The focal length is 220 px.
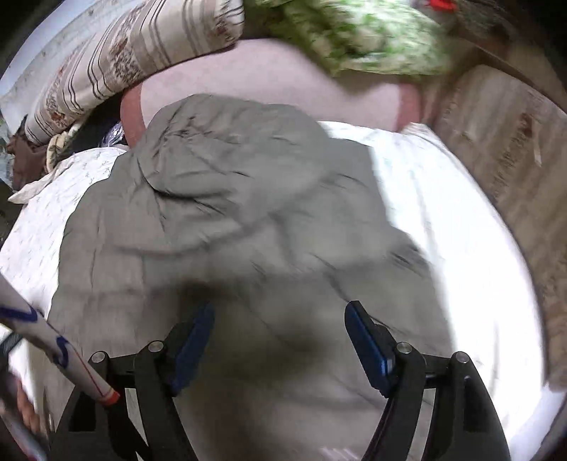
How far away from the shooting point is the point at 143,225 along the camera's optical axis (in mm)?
240

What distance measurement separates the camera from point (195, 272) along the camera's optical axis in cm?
20.4

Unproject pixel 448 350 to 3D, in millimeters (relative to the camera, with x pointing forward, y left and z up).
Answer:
(128, -142, -89)

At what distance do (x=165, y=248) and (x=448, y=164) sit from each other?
0.547m

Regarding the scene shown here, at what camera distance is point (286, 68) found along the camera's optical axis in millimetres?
358

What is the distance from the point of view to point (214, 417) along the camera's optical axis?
121 millimetres

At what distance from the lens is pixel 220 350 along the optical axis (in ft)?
0.511

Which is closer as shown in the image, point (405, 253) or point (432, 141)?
point (405, 253)

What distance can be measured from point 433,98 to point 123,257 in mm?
749

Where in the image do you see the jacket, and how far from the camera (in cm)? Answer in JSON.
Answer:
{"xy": [226, 212], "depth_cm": 25.1}

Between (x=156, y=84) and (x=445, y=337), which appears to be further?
(x=156, y=84)

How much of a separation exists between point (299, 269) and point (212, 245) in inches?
3.77

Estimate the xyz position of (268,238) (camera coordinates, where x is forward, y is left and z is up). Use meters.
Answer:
(0.227, 0.012, 0.007)

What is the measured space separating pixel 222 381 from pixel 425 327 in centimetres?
17.2

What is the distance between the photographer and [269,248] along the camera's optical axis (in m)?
0.219

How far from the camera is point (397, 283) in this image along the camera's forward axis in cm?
17.7

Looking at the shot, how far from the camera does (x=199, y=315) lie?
89mm

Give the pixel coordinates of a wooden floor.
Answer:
[503, 149]

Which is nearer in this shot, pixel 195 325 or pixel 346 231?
pixel 195 325
